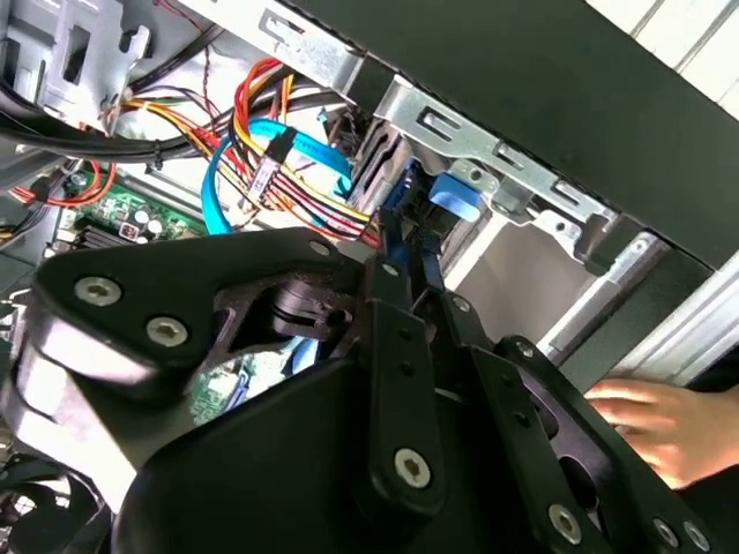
Camera distance of point (449, 495)? Round it.
7 centimetres.
Judging from the image, how far is point (69, 128) from point (260, 484)? Round it.
21 centimetres.
Give the depth of point (69, 128) relative to the camera. Round it.
21 centimetres.
From where the camera stands, is point (473, 241) or point (38, 353) closer?
Point (38, 353).
camera to point (177, 259) distance pls
Round it.
8 centimetres.
